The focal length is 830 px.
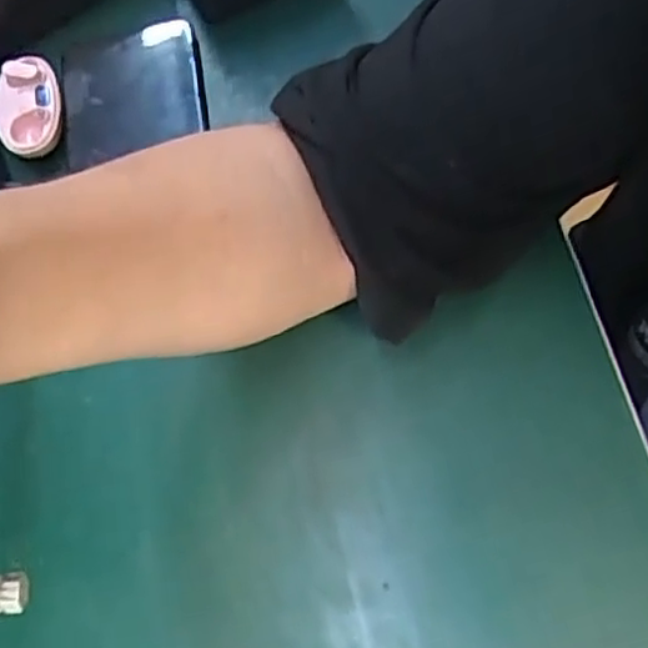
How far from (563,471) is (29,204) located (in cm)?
24.7

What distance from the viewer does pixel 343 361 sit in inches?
14.09

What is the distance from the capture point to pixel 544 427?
1.154 ft

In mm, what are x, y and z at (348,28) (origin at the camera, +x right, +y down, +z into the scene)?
(14, -169, 465)

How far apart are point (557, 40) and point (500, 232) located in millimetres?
79

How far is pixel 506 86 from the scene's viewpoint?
0.940 feet

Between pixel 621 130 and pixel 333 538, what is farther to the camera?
pixel 333 538

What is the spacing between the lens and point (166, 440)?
1.139ft

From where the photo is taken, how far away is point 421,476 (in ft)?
1.158

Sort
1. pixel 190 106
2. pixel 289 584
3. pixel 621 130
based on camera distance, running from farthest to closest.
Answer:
pixel 190 106 → pixel 289 584 → pixel 621 130

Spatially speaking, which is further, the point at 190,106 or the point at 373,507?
the point at 190,106

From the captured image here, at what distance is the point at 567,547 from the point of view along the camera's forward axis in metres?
0.343

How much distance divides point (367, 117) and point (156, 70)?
0.579 ft

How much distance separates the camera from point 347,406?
356mm

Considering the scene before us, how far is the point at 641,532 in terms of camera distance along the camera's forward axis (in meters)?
0.339

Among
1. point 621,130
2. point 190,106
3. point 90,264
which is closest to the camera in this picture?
point 90,264

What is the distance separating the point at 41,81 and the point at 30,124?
0.025 m

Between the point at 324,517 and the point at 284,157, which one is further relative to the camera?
the point at 324,517

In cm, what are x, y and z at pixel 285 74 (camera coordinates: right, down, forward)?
(-2.2, -13.9, 45.4)

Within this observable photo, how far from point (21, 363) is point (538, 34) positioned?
0.639ft

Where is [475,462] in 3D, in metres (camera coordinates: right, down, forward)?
(0.064, 0.058, 0.353)

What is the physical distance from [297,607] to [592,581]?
0.119 m

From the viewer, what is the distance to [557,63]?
0.914 feet
